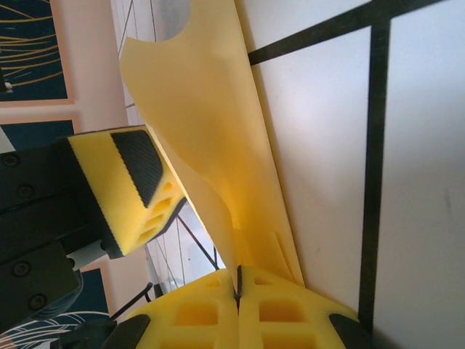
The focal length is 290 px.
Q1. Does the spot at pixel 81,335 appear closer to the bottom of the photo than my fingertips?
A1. Yes.

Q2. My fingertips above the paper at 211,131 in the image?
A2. No.

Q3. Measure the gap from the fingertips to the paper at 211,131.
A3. That's about 51 mm.

